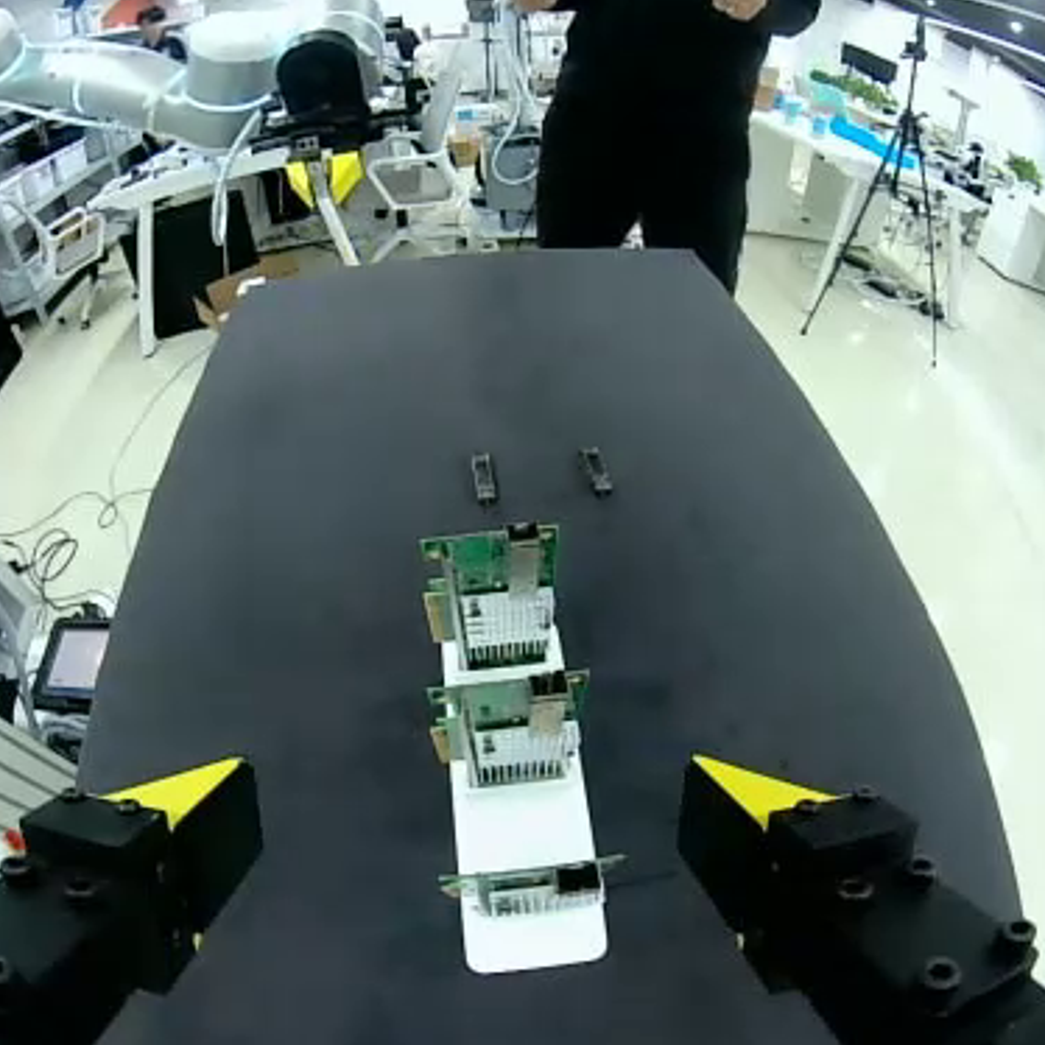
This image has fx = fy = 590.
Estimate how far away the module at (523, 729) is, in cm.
27.8
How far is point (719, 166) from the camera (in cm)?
86.2
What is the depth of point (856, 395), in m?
1.788
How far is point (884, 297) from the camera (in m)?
2.262
